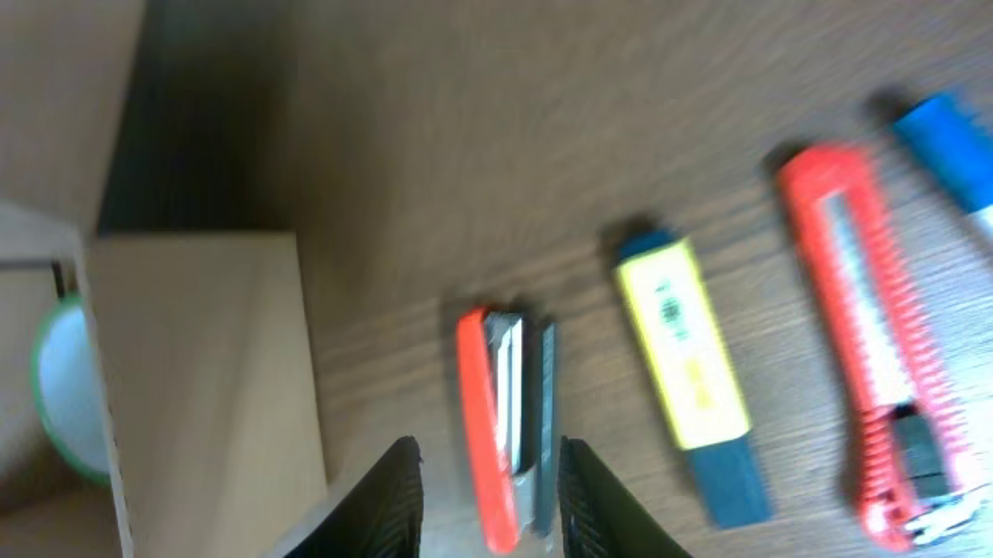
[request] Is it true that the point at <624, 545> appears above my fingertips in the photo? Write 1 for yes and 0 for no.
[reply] 0.
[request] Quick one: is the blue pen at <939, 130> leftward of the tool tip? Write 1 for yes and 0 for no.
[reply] 0
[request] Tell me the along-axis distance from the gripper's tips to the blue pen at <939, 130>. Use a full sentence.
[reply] The blue pen at <939, 130> lies ahead of the gripper tips, along the gripper axis, by 9.3cm.
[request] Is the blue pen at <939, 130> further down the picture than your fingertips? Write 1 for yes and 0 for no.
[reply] 0.
